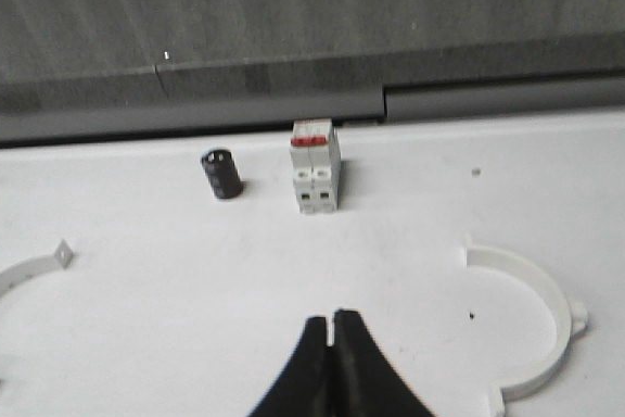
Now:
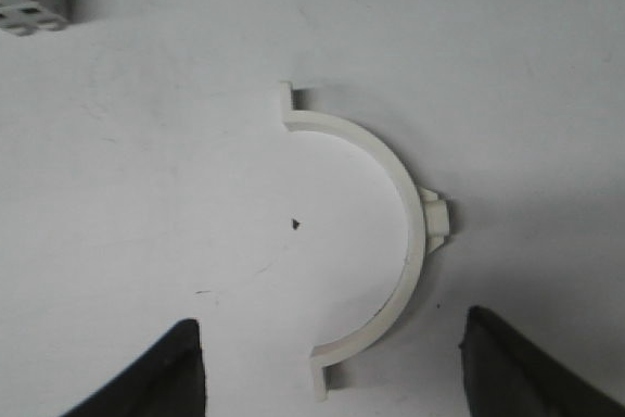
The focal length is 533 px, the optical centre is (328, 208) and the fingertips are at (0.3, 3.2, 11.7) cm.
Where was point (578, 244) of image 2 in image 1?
out of view
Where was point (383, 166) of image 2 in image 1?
[534, 288]
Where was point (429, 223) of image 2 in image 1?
[573, 309]
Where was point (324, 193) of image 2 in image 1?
[492, 300]
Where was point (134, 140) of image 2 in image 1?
[366, 265]
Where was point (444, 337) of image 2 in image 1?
[593, 398]
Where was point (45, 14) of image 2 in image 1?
[329, 200]
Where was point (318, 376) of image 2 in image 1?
[495, 397]
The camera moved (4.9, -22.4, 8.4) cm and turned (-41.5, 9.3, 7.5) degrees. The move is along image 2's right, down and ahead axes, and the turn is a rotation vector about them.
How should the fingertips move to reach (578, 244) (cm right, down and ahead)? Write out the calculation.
Same point in image 1: out of view, so can't triangulate
Depth ≈ 26.3 cm
Right of the camera = (x − centre x) × depth ÷ focal length = (578 − 328) × 26.3 ÷ 533 = 12.3 cm
Down from the camera = (y − centre y) × depth ÷ focal length = (244 − 208) × 26.3 ÷ 533 = 1.8 cm
Offset = (right, down, depth) − fingertips = (12.3, 1.8, 26.3) − (0.3, 3.2, 11.7) = (12.0, -1.4, 14.6) cm
Is that point where the fingertips would close? no
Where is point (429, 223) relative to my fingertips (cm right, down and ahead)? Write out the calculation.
Same point in image 1: (573, 309)
Lens distortion: small
With the camera's turn undone = (573, 309) rotated by (41.5, -9.3, -7.5) degrees = (486, -136)
Parallax in y = -136 − 223 = -359 px
Pixels from centre = -136 − 208 = -344 px
Depth = (focal length × move down − pixels from centre × move ahead) ÷ parallax = (533 × (-22.4) − (-344) × 8.4) ÷ (-359) = (-11939.2 − (-2889.6)) ÷ (-359) = -9049.6 ÷ (-359) = 25.2 cm
Right of the camera = (x − centre x) × depth ÷ focal length = (429 − 328) × 25.2 ÷ 533 = 4.8 cm
Down from the camera = (y − centre y) × depth ÷ focal length = (223 − 208) × 25.2 ÷ 533 = 0.7 cm
Offset = (right, down, depth) − fingertips = (4.8, 0.7, 25.2) − (0.3, 3.2, 11.7) = (4.5, -2.5, 13.5) cm
Is that point where the fingertips would close? no
